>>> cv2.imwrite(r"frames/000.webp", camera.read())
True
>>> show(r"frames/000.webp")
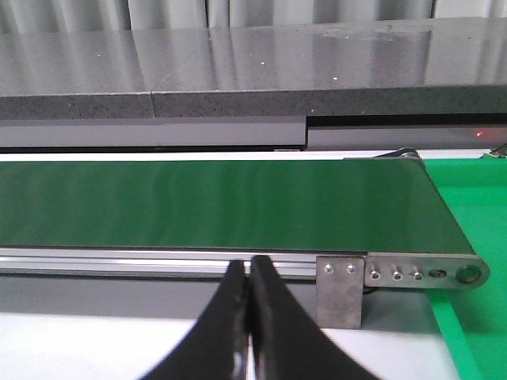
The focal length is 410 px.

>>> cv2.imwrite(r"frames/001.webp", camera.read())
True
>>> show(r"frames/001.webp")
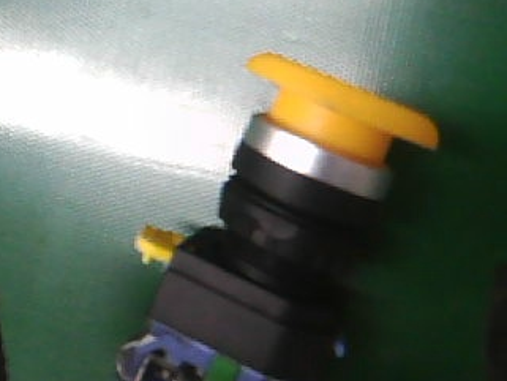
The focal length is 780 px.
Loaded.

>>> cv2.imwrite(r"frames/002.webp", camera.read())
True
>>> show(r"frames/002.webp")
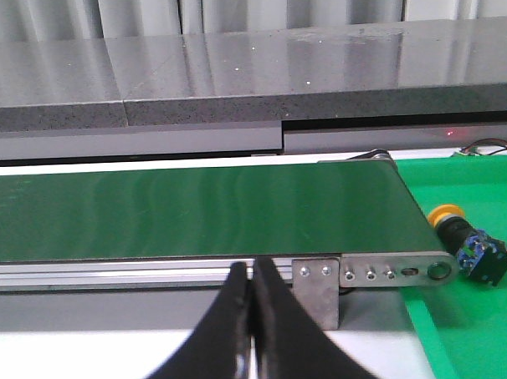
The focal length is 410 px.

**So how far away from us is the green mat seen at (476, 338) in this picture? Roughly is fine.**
I'd estimate 306mm.

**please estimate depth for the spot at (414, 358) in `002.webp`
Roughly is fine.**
It's about 300mm away.

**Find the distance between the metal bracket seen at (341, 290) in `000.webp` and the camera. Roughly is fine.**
305mm, roughly.

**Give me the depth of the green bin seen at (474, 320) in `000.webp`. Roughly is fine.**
Its depth is about 320mm.

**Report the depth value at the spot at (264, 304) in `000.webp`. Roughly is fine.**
Depth: 88mm.

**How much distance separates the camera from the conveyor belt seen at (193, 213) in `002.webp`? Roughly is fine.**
It's 354mm away.

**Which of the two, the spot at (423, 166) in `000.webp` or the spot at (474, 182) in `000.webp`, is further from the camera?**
That's the spot at (474, 182) in `000.webp`.

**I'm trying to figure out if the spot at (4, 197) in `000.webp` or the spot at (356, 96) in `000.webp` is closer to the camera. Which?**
That would be the spot at (4, 197) in `000.webp`.

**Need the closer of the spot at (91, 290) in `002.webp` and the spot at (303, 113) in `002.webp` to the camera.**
The closer one is the spot at (91, 290) in `002.webp`.

